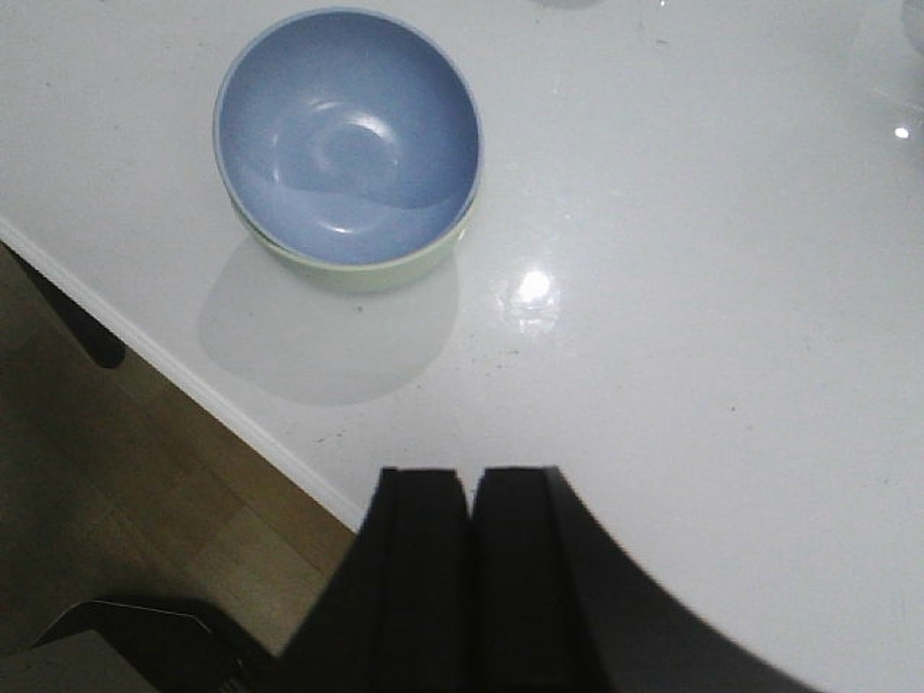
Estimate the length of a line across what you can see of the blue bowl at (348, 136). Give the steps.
Physical span ≈ 13.5 cm
Opposite edges: (224, 80), (469, 203)
Span in pixels = √((469 - 224)² + (203 - 80)²) = 274 px
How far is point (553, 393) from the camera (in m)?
0.383
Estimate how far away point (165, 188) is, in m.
0.432
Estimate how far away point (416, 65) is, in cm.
38.7
